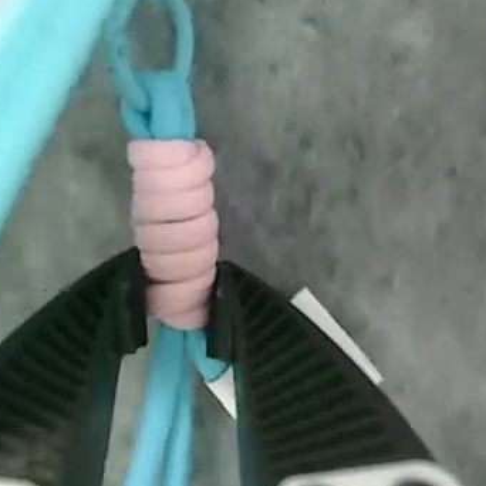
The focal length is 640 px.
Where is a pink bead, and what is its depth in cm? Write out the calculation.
Position in the image: (174, 212)
Edges: (170, 141), (182, 327)
Size in the image = √((182 − 170)² + (327 − 141)²) = 186 px
Real size ≈ 3.6 cm
Distance from the camera = focal length × real size / size in the image = 640 × 3.6 / 186 = 12.4 cm
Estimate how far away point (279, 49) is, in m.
0.127
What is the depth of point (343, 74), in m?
0.129
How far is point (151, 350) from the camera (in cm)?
13.7
